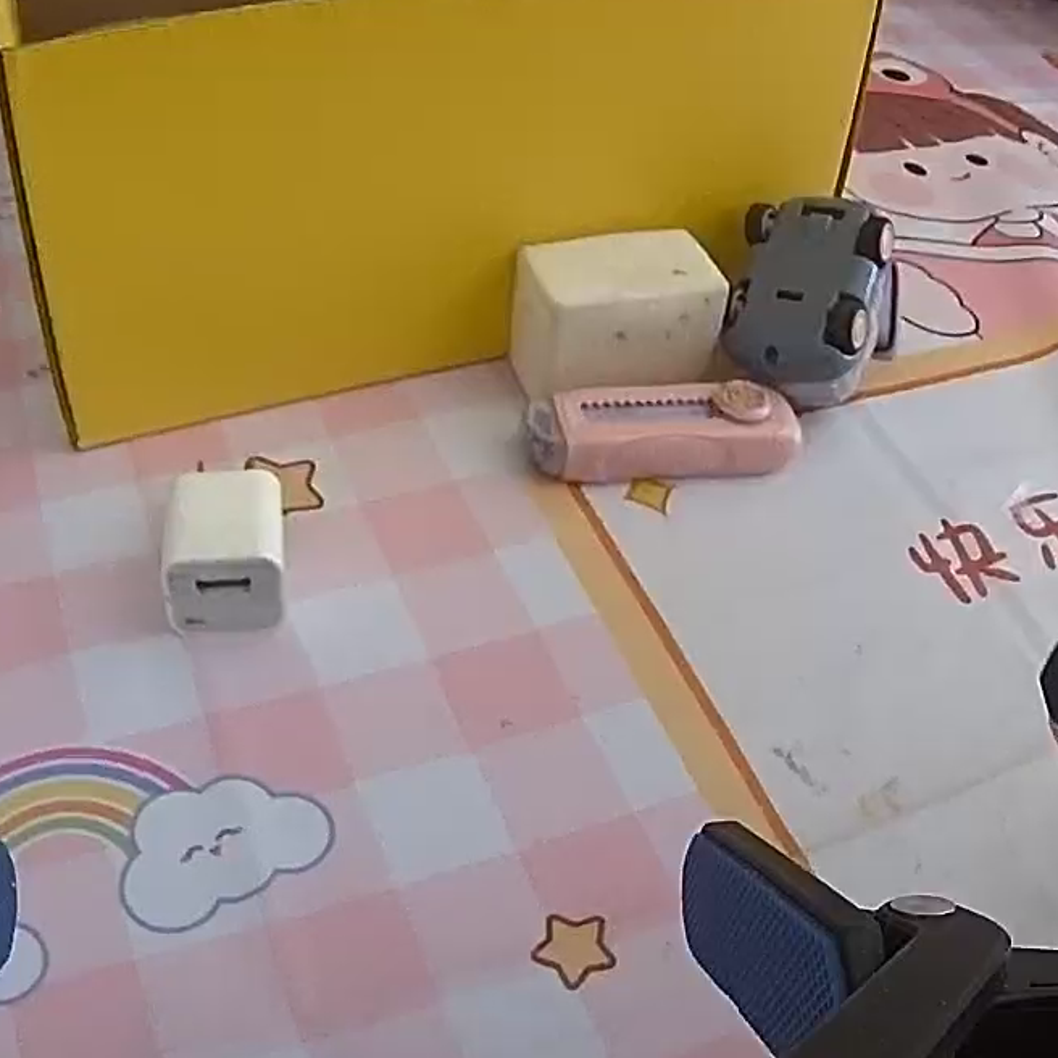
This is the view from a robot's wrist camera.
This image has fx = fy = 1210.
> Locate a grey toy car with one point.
(812, 279)
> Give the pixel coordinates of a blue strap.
no blue strap in view
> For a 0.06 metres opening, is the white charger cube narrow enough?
yes
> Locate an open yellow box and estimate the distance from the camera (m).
(433, 215), 0.302 metres
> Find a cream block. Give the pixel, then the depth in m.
(618, 312), 0.306 metres
